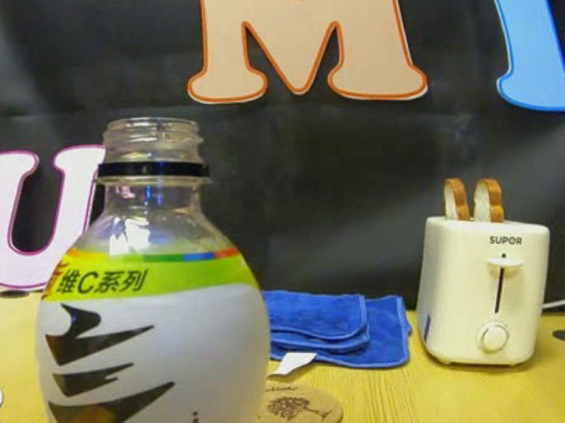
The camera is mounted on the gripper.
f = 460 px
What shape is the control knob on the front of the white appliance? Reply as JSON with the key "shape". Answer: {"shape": "round"}
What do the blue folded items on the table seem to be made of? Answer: Fabric
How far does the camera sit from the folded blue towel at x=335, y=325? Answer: 43.0 centimeters
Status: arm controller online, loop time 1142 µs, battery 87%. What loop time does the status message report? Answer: 1142 µs
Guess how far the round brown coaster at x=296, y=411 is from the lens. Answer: 27.6 centimeters
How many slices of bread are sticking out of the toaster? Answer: Two slices
